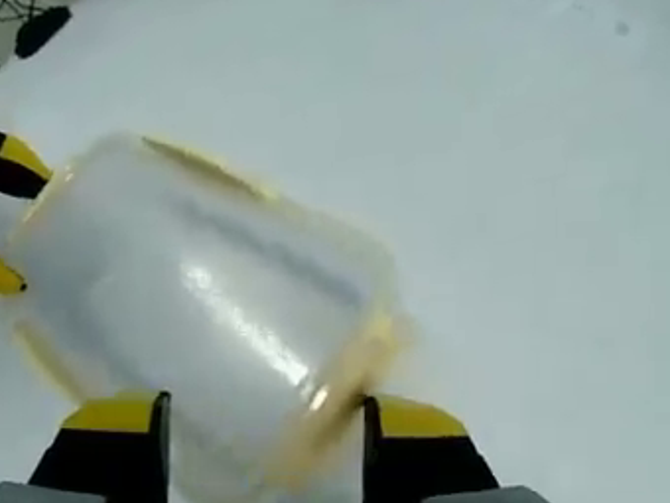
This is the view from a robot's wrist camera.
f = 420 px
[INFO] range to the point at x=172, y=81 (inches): 12.3
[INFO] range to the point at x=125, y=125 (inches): 11.7
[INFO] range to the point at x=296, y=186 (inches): 9.6
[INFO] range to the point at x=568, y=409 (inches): 6.6
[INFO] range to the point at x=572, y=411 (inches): 6.6
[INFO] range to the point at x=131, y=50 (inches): 13.9
